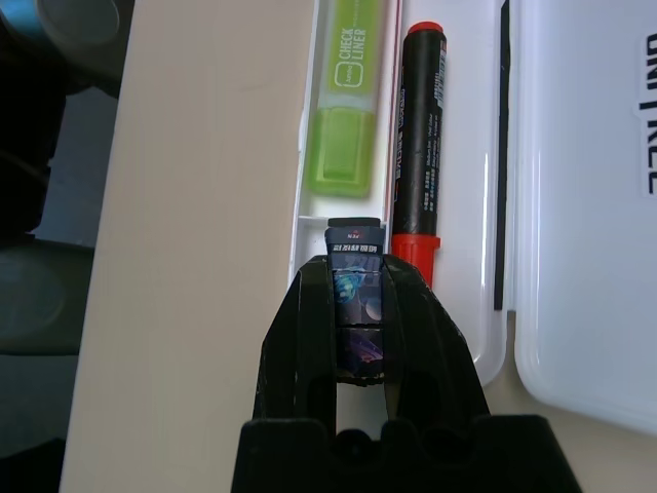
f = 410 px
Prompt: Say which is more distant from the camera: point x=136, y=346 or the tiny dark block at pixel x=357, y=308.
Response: point x=136, y=346

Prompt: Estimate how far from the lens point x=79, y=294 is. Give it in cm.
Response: 32.8 cm

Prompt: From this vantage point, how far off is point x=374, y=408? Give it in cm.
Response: 16.4 cm

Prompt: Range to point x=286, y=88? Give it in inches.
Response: 7.4 in

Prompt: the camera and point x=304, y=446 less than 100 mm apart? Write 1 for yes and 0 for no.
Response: 1

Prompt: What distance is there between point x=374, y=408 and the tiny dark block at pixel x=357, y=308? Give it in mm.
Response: 69 mm

